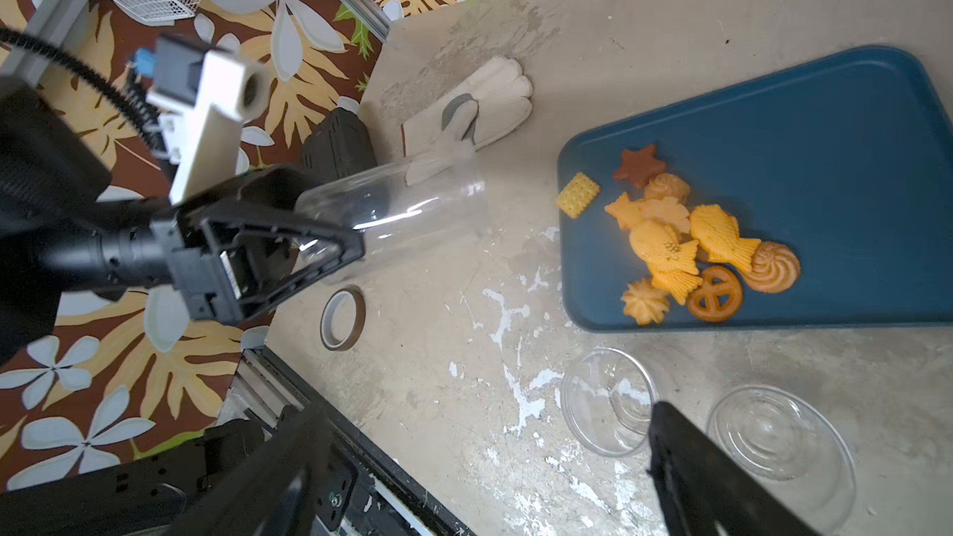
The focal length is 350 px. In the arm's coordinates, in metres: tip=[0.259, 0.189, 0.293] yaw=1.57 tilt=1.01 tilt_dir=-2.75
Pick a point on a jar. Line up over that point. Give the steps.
Jar: pixel (399, 209)
Going straight down, the gripper lands at: (653, 408)
Offset right in the image ≈ -0.091 m
Offset up in the image ≈ 0.104 m
Image right, in the arm's axes = (cos(yaw), sin(yaw)) = (cos(1.57), sin(1.57)) = (0.001, 1.000)
Image up, in the arm's axes = (-sin(yaw), cos(yaw)) = (-1.000, 0.001)
Move = offset right * image right + offset up * image up = -0.091 * (0.001, 1.000) + 0.104 * (-1.000, 0.001) = (-0.104, -0.091) m
Goal = tip + move = (0.259, 0.189) + (-0.104, -0.091) = (0.155, 0.098) m
Length of the move = sqrt((-0.104)^2 + (-0.091)^2) = 0.138 m
Lined up already (within 0.02 m)? 0.138 >= 0.02, so no
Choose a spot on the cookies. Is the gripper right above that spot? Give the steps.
Cookies: pixel (686, 242)
Going straight down, the gripper lands at: (653, 408)
Offset right in the image ≈ 0.055 m
Offset up in the image ≈ 0.129 m
Image right, in the arm's axes = (cos(yaw), sin(yaw)) = (cos(1.57), sin(1.57)) = (0.001, 1.000)
Image up, in the arm's axes = (-sin(yaw), cos(yaw)) = (-1.000, 0.001)
Move = offset right * image right + offset up * image up = 0.055 * (0.001, 1.000) + 0.129 * (-1.000, 0.001) = (-0.129, 0.055) m
Goal = tip + move = (0.259, 0.189) + (-0.129, 0.055) = (0.130, 0.244) m
Length of the move = sqrt((-0.129)^2 + 0.055^2) = 0.140 m
Lined up (within 0.02 m)? 0.140 >= 0.02, so no
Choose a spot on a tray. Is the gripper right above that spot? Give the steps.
Tray: pixel (827, 155)
Going straight down, the gripper lands at: (653, 408)
Offset right in the image ≈ 0.175 m
Offset up in the image ≈ 0.186 m
Image right, in the arm's axes = (cos(yaw), sin(yaw)) = (cos(1.57), sin(1.57)) = (0.001, 1.000)
Image up, in the arm's axes = (-sin(yaw), cos(yaw)) = (-1.000, 0.001)
Move = offset right * image right + offset up * image up = 0.175 * (0.001, 1.000) + 0.186 * (-1.000, 0.001) = (-0.186, 0.175) m
Goal = tip + move = (0.259, 0.189) + (-0.186, 0.175) = (0.073, 0.364) m
Length of the move = sqrt((-0.186)^2 + 0.175^2) = 0.255 m
Lined up (within 0.02 m)? 0.255 >= 0.02, so no
